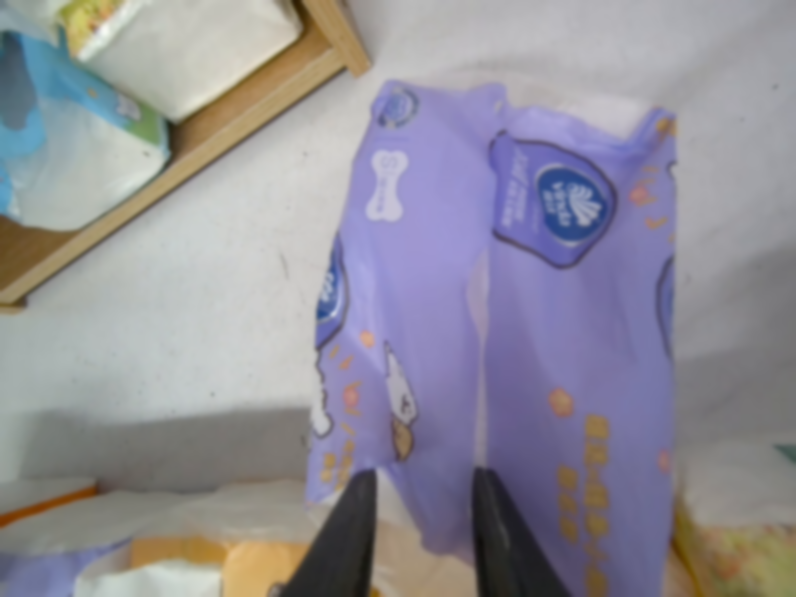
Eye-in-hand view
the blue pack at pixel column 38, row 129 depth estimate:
5.7 in
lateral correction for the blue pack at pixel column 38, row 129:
Left by 6.8 in
